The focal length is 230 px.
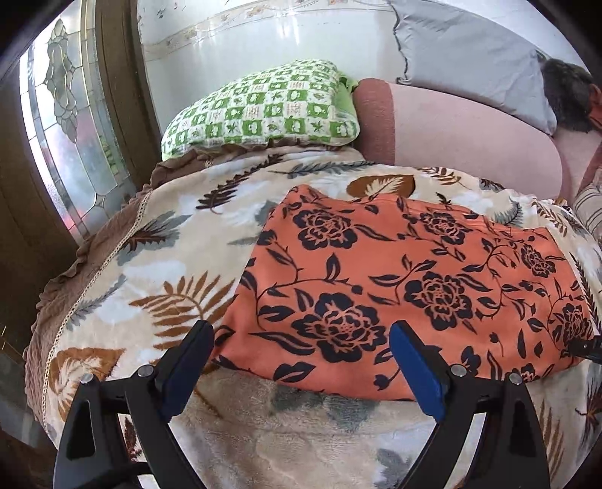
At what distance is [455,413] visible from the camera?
0.149ft

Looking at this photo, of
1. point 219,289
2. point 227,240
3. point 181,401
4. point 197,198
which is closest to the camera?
point 181,401

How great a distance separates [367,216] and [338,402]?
0.21 metres

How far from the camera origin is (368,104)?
47.6 centimetres

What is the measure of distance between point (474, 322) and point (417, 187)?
12.12 inches

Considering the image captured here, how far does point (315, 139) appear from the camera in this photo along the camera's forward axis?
0.44m

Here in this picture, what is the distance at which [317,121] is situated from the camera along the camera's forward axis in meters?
0.42

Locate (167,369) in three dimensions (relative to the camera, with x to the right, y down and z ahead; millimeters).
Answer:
(-49, 41, 68)

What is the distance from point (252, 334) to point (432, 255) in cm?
20.7

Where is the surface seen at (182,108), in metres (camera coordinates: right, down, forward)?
(-0.540, -0.685, 0.788)

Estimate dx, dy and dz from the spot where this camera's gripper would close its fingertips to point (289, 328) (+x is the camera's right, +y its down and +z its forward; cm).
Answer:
(-0.8, 2.2, 5.1)

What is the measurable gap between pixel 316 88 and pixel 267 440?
584 mm

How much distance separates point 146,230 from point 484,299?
513 mm

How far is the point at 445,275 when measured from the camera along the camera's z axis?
21.1 centimetres

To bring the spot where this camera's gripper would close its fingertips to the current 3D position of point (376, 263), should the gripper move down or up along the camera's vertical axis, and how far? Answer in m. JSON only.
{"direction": "up", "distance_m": 0.029}

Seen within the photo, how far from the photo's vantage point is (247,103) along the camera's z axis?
1.423 feet

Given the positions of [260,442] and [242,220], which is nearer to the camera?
[260,442]

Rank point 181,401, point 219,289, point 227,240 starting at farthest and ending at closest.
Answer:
point 227,240 → point 219,289 → point 181,401

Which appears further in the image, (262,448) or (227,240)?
(227,240)

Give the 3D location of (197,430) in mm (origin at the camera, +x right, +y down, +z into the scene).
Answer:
(-76, 128, 124)

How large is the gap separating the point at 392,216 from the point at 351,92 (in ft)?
1.62

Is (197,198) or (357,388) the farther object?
(197,198)

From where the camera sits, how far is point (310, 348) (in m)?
0.16

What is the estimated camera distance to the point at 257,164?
0.44m

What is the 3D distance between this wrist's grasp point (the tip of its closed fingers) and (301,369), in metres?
0.05

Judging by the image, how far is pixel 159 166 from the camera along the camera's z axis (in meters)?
0.42

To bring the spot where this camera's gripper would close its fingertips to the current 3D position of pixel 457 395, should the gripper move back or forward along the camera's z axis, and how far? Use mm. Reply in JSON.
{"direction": "back", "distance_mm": 78}
